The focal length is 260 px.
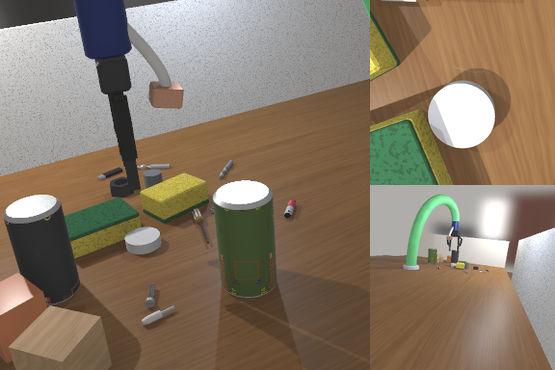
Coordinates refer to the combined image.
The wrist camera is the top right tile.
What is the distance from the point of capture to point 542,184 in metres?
0.211

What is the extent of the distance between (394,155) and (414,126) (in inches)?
0.94

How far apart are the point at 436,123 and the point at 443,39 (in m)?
0.063

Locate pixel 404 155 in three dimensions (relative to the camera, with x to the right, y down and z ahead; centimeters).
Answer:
(-4.0, 4.4, 18.4)

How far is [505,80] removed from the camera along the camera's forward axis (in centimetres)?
20.0

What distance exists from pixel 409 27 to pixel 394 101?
0.195 ft

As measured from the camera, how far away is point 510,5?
7.46 inches

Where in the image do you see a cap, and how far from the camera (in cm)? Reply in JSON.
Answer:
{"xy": [461, 114], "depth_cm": 19.4}

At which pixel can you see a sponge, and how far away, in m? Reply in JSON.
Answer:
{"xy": [398, 168], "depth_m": 0.186}

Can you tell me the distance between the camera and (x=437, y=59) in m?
0.204

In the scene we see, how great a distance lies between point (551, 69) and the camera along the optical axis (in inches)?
7.62

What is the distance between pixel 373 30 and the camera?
19.1 cm

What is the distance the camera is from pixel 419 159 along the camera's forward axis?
183mm

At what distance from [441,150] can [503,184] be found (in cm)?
5.9

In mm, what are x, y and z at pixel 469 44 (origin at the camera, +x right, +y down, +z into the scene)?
(6, -36, 199)

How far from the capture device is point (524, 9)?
18.9cm
